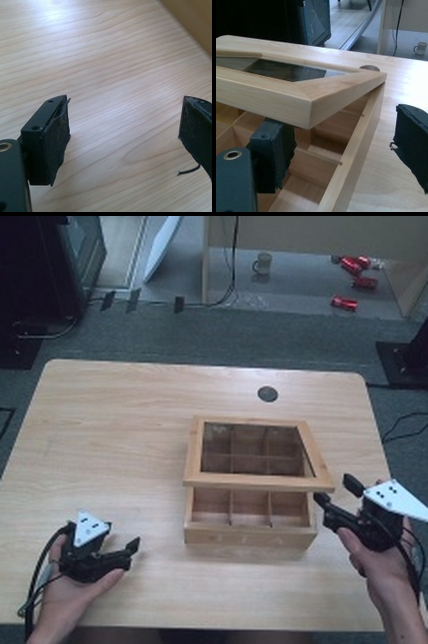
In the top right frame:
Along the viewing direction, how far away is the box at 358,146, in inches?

about 7 inches

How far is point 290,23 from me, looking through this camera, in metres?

about 1.52 metres

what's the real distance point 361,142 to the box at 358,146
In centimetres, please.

about 1 centimetre

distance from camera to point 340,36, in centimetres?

about 231 centimetres

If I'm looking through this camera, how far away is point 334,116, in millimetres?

about 245 millimetres

